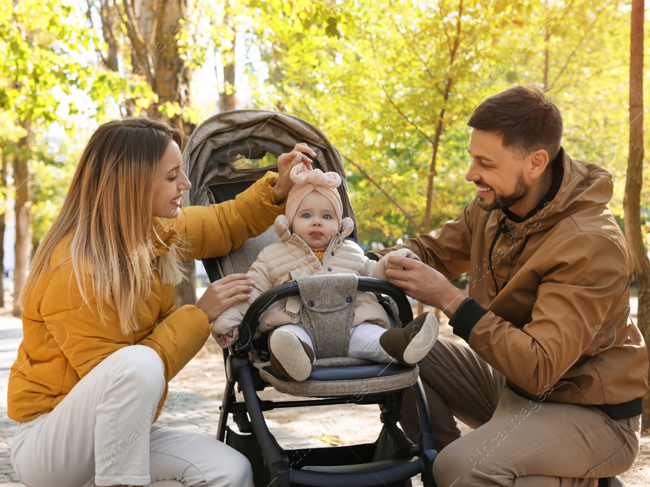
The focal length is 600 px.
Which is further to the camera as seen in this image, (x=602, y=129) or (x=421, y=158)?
(x=602, y=129)

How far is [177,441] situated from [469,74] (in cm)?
568

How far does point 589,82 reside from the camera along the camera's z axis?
12290 millimetres

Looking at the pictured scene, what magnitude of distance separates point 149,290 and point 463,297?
132 centimetres

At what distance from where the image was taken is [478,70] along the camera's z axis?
7.20 metres

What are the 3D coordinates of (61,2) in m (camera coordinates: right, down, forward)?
(-3.39, -3.11, 7.79)

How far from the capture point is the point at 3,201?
17087mm

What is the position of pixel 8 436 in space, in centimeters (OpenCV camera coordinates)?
(-257, 157, 492)

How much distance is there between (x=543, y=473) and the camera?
240cm

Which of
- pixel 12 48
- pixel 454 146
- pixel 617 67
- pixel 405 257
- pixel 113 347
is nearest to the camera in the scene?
pixel 113 347

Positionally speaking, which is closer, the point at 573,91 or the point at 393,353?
the point at 393,353

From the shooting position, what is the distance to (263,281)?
2.99 m

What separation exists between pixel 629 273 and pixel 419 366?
1.08 m

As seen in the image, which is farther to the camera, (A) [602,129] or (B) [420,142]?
(A) [602,129]

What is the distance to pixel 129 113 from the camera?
30.3ft

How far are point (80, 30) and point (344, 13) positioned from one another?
365cm

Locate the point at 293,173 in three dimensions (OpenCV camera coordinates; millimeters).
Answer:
(-157, -348, 3004)

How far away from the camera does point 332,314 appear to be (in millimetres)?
2666

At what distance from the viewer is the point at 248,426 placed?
9.58 ft

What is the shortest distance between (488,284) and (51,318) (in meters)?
2.03

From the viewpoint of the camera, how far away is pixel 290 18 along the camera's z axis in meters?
7.40

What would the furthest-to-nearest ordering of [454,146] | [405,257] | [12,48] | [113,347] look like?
[454,146] → [12,48] → [405,257] → [113,347]

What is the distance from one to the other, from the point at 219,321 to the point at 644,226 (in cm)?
960
